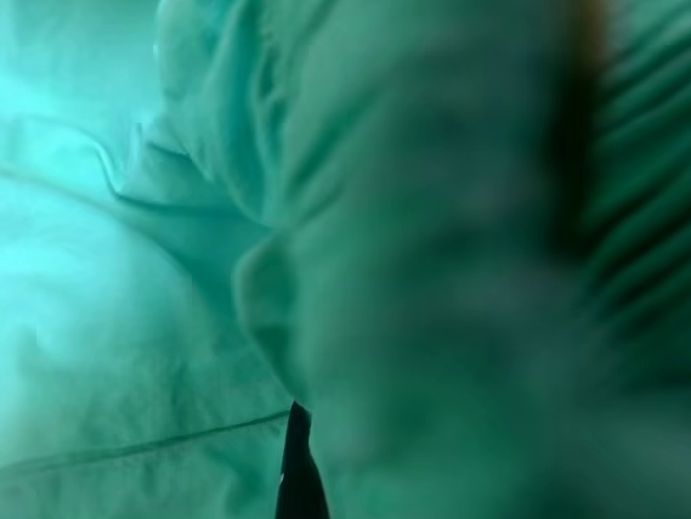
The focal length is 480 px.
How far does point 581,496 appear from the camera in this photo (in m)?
0.061

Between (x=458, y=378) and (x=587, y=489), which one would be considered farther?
(x=458, y=378)

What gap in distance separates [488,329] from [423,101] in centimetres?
4.6

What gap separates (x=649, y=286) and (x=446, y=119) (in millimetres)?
55

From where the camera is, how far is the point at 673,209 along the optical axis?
108 mm

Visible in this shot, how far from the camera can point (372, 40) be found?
9.1cm

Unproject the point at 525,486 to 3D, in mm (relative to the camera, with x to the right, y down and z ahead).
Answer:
(22, 28, 59)

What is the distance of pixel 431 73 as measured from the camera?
0.290 ft

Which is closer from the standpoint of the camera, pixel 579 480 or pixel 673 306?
pixel 579 480

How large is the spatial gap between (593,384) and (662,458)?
1.4 centimetres

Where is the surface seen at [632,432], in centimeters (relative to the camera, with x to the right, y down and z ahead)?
(4.4, 2.6, 7.3)

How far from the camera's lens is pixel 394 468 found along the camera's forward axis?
2.59 inches

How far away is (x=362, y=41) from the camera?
0.092 meters

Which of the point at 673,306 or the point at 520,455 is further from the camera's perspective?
the point at 673,306

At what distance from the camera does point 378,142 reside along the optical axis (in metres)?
0.093

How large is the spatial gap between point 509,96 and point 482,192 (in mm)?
24

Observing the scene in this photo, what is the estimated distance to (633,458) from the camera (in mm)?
69

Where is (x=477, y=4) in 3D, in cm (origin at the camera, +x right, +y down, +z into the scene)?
(2.8, -5.5, 10.2)

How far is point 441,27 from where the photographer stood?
0.306 ft
